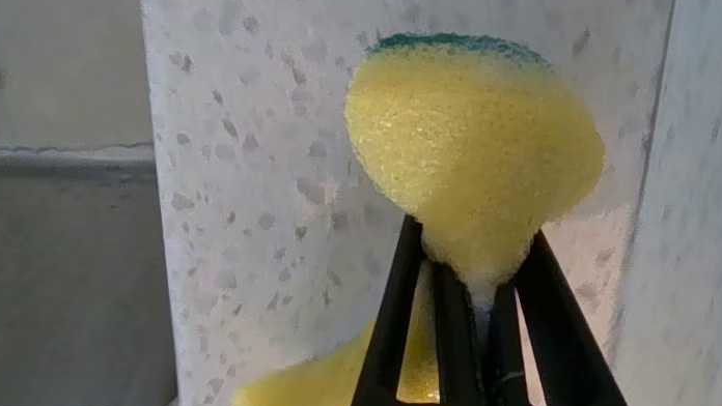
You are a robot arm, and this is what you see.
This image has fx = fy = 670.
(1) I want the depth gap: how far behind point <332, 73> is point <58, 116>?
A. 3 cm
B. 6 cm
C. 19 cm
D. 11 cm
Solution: C. 19 cm
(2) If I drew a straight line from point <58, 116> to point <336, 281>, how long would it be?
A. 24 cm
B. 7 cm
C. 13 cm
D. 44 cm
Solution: A. 24 cm
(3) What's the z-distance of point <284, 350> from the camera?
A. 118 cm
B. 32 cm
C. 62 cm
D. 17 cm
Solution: D. 17 cm
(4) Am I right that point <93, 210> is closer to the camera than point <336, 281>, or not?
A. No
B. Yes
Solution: A. No
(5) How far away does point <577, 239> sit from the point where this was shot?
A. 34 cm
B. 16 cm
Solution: B. 16 cm
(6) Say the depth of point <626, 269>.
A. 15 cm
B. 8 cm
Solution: A. 15 cm
